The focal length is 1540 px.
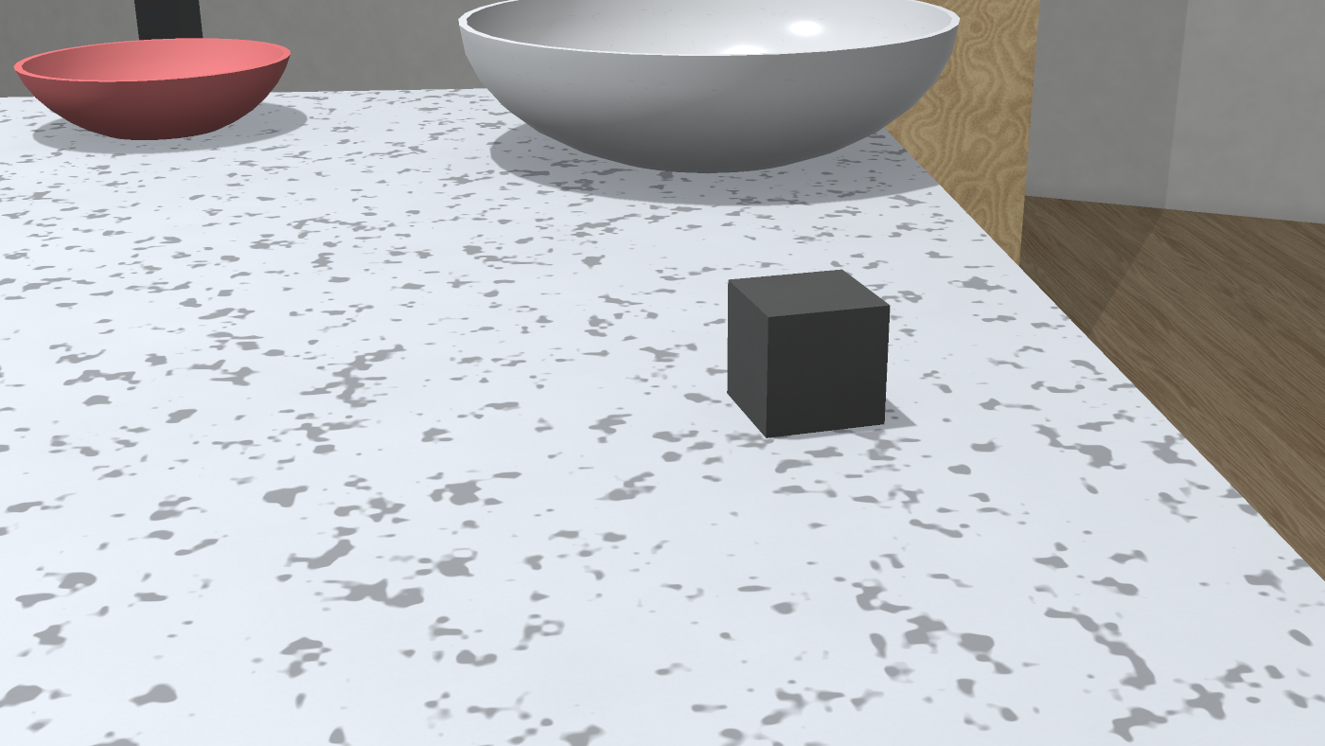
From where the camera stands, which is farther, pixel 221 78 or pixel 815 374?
pixel 221 78

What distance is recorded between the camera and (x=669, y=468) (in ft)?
1.05

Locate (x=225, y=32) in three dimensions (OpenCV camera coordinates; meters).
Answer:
(-1.386, -1.079, 4.897)

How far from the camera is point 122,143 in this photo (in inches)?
24.46

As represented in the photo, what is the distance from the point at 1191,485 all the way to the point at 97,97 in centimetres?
44.8

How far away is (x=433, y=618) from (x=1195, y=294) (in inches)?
125.48

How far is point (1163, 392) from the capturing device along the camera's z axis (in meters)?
2.71

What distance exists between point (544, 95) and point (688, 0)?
0.547 ft

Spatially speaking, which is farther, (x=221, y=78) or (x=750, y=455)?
(x=221, y=78)

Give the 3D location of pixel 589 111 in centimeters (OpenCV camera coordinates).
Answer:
(-2.5, -8.9, 52.3)

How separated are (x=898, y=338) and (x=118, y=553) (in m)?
0.20

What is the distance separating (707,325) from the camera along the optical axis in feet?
1.33

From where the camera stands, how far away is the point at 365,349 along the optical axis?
390 millimetres

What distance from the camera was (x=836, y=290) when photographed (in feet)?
1.12

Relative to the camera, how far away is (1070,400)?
35.5 cm

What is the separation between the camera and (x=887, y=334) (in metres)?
0.34

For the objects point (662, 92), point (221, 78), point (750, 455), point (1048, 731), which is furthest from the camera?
point (221, 78)
